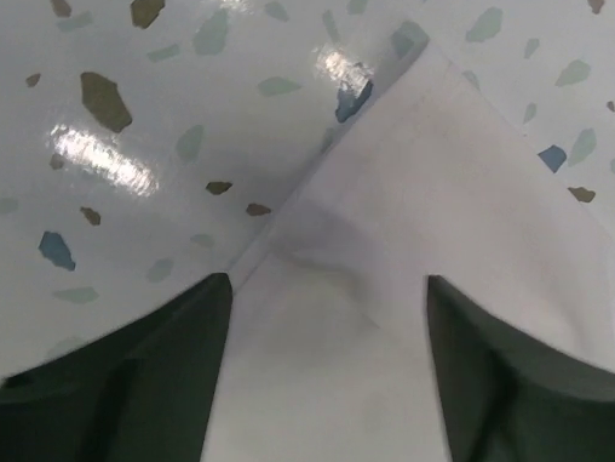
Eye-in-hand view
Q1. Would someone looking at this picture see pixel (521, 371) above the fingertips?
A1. No.

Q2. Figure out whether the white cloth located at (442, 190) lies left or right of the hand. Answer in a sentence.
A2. The side of the gripper that the white cloth located at (442, 190) is on is the right.

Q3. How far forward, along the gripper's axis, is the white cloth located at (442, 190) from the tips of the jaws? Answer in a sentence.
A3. The fingertips would draw even with the white cloth located at (442, 190) after a forward move of 5.1 centimetres.

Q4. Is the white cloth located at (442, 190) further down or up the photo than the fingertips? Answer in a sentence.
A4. The white cloth located at (442, 190) is further up in the photo.

